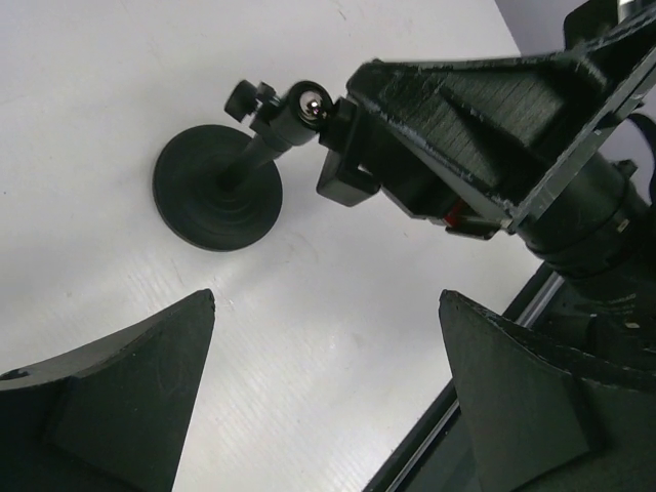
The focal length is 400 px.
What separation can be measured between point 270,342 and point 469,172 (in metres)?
0.260

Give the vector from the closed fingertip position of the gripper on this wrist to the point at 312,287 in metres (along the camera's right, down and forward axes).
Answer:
(-0.016, 0.017, 0.241)

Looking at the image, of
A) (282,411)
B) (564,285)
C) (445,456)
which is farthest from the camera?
(564,285)

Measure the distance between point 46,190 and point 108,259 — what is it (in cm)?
6.6

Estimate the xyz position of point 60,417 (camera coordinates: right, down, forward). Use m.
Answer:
(-0.045, 0.027, 0.066)

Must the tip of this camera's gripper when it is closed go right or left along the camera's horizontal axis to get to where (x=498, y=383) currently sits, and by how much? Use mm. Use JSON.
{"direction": "right", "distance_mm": 43}

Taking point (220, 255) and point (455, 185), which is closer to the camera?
point (455, 185)

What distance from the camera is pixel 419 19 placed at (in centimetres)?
51.2

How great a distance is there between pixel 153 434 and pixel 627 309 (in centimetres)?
23.5

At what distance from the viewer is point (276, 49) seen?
403 mm

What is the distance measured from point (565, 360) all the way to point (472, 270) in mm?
438

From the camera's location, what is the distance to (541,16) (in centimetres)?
61.4

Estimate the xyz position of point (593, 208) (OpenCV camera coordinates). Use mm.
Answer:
(127, -21, 191)

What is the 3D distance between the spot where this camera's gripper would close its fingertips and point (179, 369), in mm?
56

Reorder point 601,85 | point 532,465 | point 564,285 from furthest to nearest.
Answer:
point 564,285
point 601,85
point 532,465

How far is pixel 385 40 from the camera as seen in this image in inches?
18.85

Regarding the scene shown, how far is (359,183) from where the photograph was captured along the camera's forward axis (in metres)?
0.217

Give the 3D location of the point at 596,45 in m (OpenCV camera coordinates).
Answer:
(0.098, -0.076, 0.146)

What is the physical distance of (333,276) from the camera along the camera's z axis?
40.3 cm

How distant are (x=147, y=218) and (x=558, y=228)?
0.291 m

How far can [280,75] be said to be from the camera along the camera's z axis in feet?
1.319

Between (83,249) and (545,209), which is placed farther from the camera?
(83,249)

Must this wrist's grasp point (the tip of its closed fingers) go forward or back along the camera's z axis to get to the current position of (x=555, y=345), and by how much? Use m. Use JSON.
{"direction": "back", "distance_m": 0.057}

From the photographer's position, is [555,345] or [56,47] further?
[56,47]

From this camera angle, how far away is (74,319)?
0.958ft

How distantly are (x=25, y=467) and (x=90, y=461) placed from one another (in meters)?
0.014

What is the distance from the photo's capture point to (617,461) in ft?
0.197
